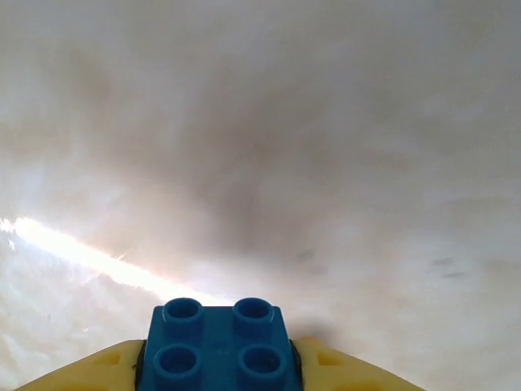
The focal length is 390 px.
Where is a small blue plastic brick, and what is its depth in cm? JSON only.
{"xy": [220, 389], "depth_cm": 6.9}
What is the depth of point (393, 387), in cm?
6.7
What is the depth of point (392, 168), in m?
0.14
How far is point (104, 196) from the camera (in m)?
0.15
